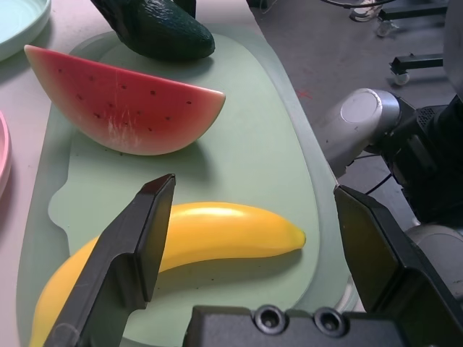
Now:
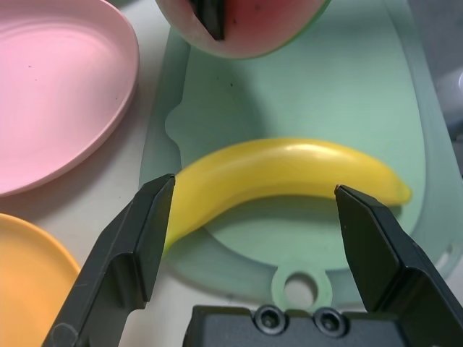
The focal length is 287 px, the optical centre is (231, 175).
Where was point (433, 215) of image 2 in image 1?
[330, 257]
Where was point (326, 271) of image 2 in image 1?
hidden
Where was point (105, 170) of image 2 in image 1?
out of view
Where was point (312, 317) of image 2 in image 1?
on the gripper
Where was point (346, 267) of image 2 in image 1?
hidden
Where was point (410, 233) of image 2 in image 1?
[312, 280]
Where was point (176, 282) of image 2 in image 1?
out of view
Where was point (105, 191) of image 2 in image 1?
out of view
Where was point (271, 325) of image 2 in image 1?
on the gripper
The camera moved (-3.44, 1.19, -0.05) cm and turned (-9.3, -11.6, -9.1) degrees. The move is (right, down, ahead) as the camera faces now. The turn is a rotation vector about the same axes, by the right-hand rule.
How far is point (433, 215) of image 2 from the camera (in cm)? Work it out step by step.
In image 1: (330, 257)
Lens distortion: small
With the camera's turn undone = (330, 257) rotated by (9.3, 11.6, 9.1) degrees = (383, 233)
Disparity in x = 383 - 433 = -50 px
Pixels from centre = 383 - 231 = 152 px
Depth = (focal length * move right - pixels from centre * move ahead) / disparity = (287 * (-3.44) - 152 * (-0.05)) / (-50) = (-987.28 - (-7.6)) / (-50) = -979.68 / (-50) = 19.6 cm
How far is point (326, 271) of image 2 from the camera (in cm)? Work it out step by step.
In image 1: hidden, so can't triangulate
Estimated depth ≈ 17.6 cm
